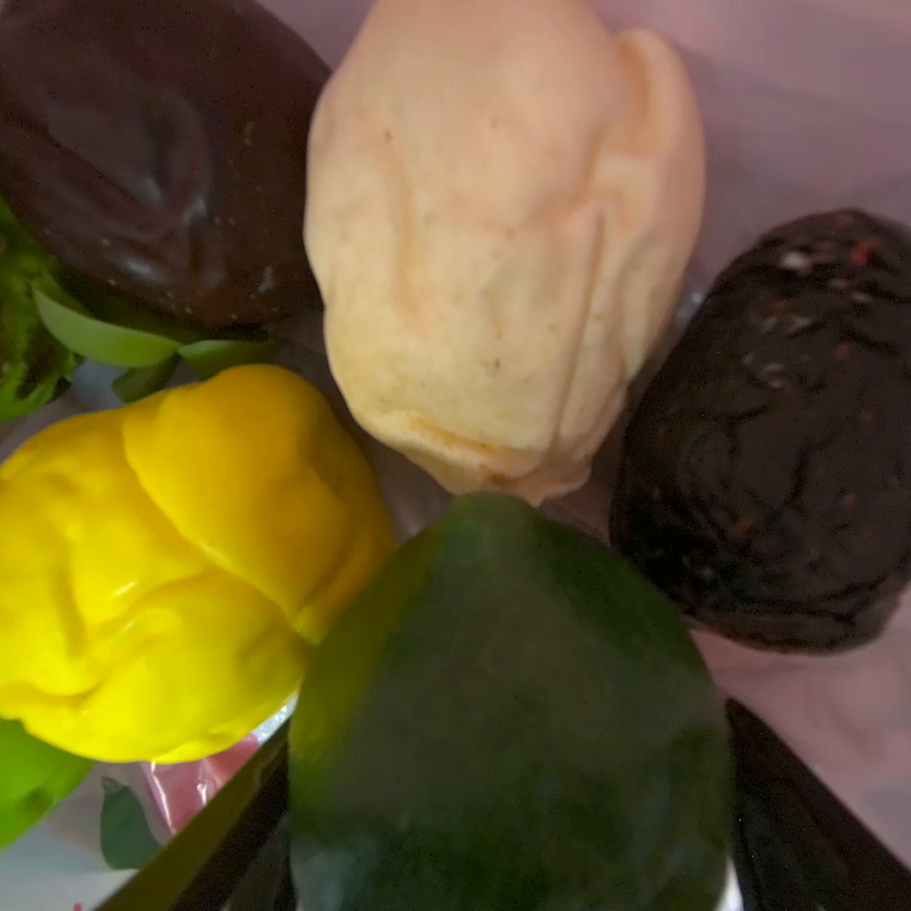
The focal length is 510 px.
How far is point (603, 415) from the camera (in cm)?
9.1
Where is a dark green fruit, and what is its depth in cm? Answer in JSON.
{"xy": [505, 692], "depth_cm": 6.5}
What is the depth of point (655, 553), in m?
0.091
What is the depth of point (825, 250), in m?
0.082
